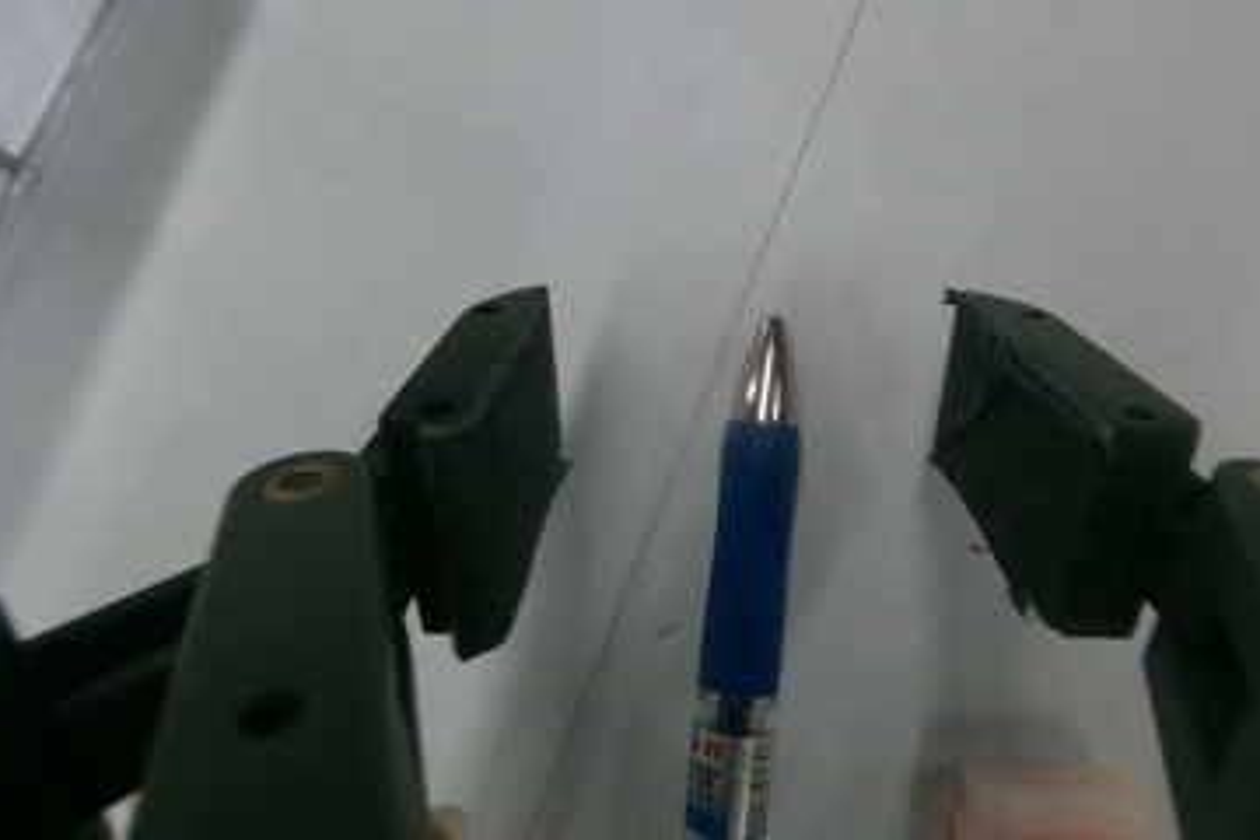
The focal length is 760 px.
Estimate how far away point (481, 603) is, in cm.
8.1
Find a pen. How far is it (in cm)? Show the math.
Position in the image: (733, 729)
Edge pixels: (711, 576), (784, 584)
Span in the image = √((784 − 711)² + (584 − 576)²) = 73 px
Physical span ≈ 1.1 cm
Depth = focal length × physical span ÷ span in the image = 760 × 1.1 ÷ 73 = 11.5 cm
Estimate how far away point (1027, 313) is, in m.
0.10
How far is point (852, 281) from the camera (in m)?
0.12
